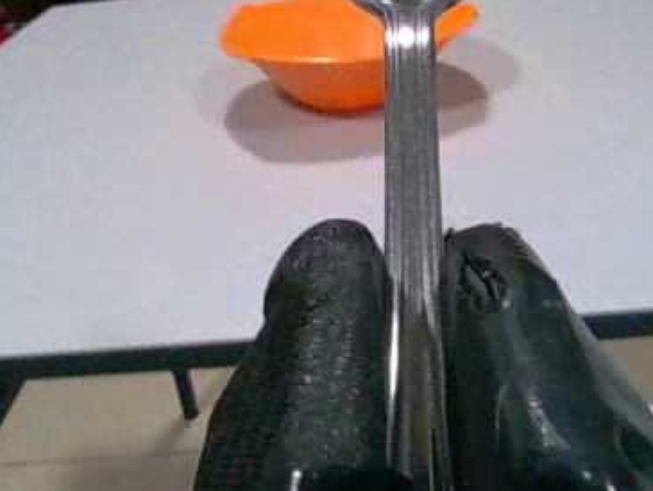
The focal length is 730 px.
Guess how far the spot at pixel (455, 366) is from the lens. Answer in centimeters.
7.3 cm
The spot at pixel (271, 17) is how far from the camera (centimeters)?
54.7 cm
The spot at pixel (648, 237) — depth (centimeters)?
32.1 cm
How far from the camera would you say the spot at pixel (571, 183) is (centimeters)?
36.9 cm
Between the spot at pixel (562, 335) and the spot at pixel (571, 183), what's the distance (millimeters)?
322 mm
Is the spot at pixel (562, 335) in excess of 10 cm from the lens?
No
